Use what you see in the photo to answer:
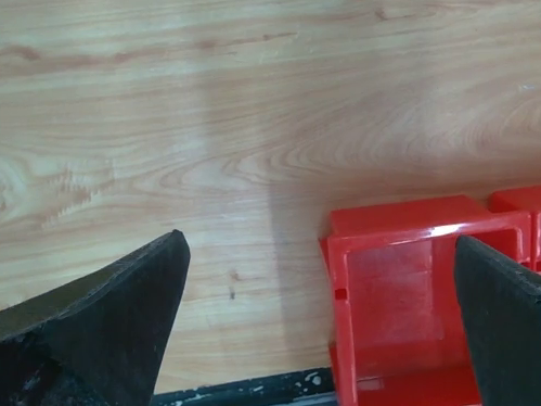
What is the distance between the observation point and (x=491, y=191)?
33.2 centimetres

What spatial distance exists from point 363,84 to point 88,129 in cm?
18.4

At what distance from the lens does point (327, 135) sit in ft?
1.05

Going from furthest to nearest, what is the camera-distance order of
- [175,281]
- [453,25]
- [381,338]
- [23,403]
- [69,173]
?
[381,338] → [69,173] → [453,25] → [175,281] → [23,403]

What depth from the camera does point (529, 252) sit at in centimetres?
26.1

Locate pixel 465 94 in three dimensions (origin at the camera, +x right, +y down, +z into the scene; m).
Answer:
(0.136, -0.075, 0.312)

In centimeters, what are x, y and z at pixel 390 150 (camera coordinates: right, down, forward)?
(8.5, -3.7, 32.3)

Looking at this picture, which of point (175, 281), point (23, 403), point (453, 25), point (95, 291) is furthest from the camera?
point (453, 25)

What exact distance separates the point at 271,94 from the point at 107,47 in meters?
0.11

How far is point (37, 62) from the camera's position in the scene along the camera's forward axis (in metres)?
0.31

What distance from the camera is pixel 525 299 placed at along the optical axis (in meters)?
0.09

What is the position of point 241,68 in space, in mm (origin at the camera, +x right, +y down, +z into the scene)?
(-19, -88, 308)

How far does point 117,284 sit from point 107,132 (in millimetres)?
235

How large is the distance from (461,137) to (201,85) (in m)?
0.18

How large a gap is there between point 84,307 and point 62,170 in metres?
0.26

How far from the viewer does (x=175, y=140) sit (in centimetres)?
32.1

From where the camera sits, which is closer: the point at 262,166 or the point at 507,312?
the point at 507,312

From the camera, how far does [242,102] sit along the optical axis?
0.31m

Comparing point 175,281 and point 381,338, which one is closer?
point 175,281

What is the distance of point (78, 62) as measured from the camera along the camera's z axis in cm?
30.7

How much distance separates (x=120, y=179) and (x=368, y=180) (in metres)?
0.17

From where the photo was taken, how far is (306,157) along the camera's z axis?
0.32m
